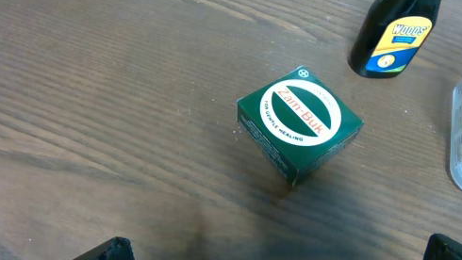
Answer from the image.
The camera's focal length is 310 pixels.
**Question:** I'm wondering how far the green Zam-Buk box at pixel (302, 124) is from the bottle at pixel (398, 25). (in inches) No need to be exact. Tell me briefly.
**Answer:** Roughly 4 in in a straight line.

